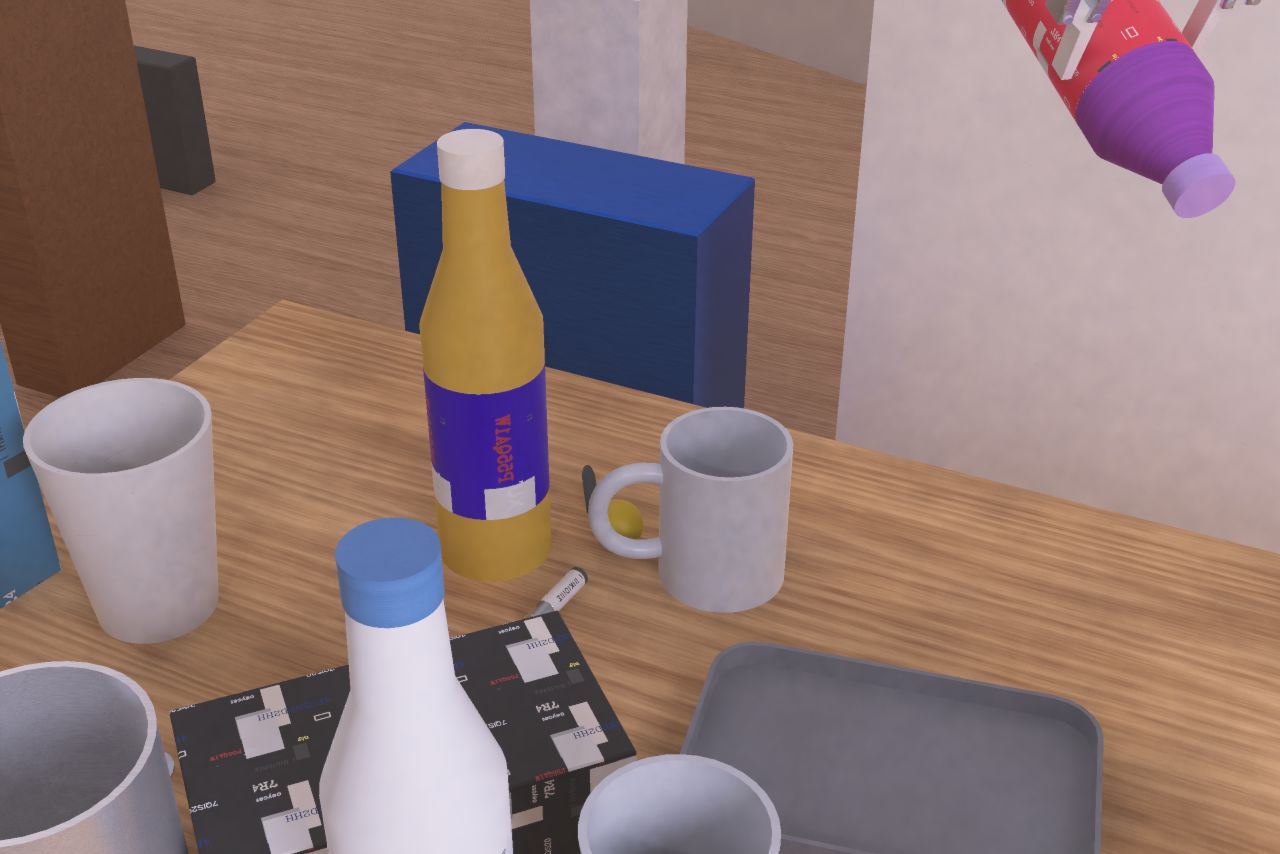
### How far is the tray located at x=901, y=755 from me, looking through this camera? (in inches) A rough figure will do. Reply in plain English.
Maybe 27 inches.

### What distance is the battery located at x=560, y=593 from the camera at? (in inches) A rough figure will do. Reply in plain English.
It's about 30 inches away.

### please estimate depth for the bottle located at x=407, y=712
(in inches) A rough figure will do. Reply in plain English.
Maybe 18 inches.

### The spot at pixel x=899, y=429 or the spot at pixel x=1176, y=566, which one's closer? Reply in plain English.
The spot at pixel x=1176, y=566 is nearer.

